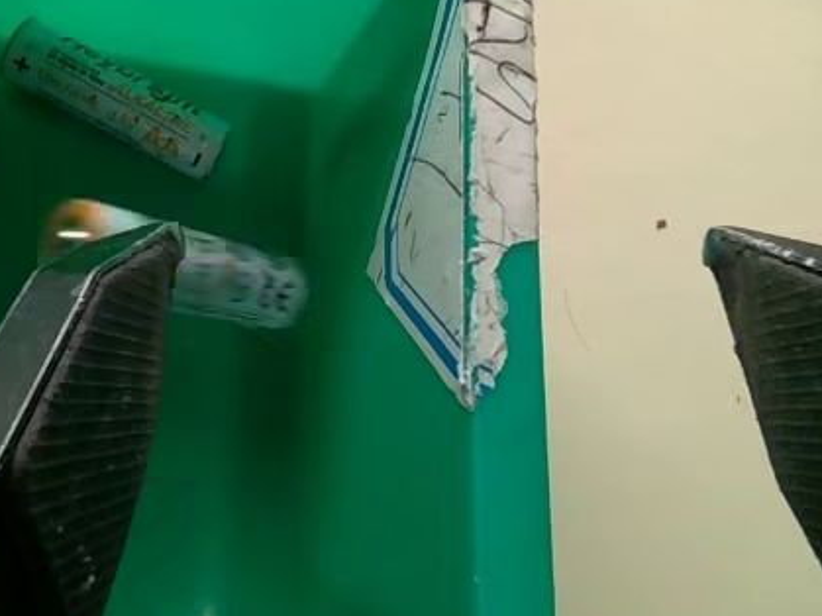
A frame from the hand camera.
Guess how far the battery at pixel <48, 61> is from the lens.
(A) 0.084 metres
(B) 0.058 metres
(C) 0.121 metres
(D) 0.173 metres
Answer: D
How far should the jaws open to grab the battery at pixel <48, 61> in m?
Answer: 0.015 metres
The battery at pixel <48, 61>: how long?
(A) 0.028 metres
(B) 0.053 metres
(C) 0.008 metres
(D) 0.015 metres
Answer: B
